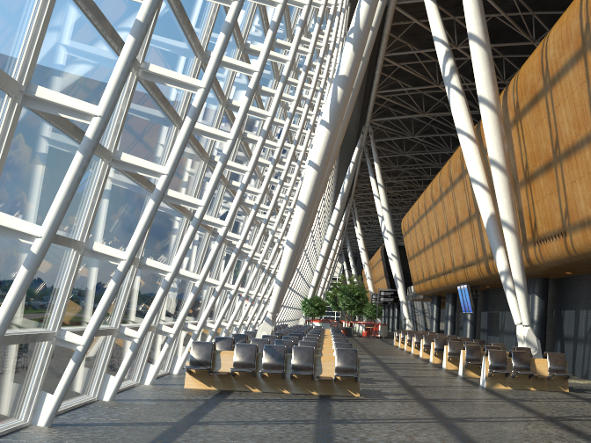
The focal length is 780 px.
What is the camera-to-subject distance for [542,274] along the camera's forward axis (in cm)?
2353

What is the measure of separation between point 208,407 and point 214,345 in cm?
324

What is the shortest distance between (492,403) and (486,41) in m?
10.8

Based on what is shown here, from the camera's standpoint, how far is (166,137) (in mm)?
11924

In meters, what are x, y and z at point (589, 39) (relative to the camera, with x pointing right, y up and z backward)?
(5.58, 3.43, -14.92)

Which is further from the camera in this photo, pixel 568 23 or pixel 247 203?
pixel 247 203

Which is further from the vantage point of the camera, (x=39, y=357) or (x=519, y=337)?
(x=519, y=337)

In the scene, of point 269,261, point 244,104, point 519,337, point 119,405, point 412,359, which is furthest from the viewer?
point 412,359

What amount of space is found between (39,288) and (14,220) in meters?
2.04

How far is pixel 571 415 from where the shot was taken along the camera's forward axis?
1253 cm

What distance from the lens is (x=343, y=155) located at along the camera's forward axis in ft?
202

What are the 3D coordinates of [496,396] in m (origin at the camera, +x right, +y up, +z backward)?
(4.04, -3.51, -15.15)

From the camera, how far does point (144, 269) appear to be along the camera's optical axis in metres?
12.1

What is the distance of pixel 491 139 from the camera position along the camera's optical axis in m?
21.2

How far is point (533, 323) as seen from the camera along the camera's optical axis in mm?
24867

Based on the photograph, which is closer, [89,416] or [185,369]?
[89,416]

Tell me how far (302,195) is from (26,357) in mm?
13494

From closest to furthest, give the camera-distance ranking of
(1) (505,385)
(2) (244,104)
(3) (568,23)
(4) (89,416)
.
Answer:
(4) (89,416), (2) (244,104), (3) (568,23), (1) (505,385)

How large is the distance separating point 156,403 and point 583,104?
33.7 feet

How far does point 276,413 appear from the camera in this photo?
1118 centimetres

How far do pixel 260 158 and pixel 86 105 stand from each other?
13.7m

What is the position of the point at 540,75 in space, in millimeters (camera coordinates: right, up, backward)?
(5654, 3358, -18109)

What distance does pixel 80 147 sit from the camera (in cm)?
671
